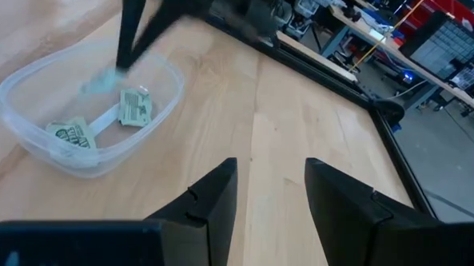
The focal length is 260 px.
Input: Tell me the gap between the fingertips and the green-and-white packet at column 134, row 117. Report lengths in millimetres.
Output: It measures 192 millimetres.
